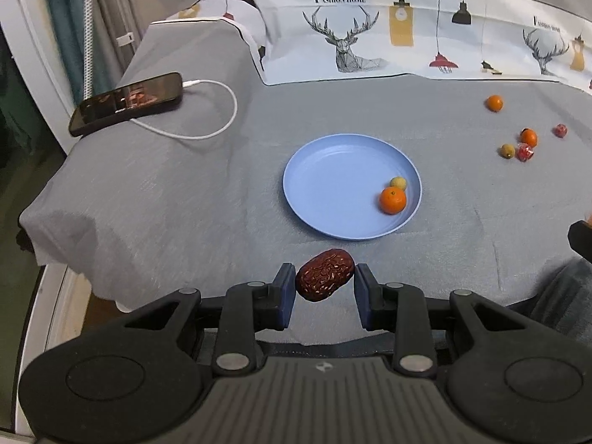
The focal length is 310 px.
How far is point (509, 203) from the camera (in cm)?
44.9
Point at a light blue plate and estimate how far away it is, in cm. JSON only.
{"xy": [334, 181], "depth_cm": 47.0}
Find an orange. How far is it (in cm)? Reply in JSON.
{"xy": [392, 198], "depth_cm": 42.4}
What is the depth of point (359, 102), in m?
0.611
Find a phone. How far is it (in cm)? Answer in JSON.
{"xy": [159, 94], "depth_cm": 33.8}
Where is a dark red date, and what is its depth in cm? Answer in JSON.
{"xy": [329, 270], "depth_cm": 13.6}
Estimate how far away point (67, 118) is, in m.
0.767
